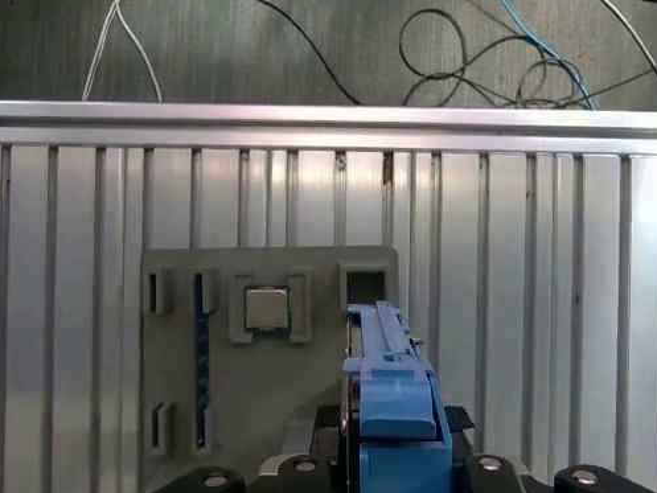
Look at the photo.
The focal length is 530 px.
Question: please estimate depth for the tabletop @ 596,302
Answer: 43.0 cm

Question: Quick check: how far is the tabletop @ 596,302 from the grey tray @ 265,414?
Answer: 29.0 cm

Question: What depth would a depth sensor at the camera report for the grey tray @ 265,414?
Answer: 43.2 cm

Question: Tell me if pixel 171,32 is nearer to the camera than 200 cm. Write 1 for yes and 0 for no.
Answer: 1

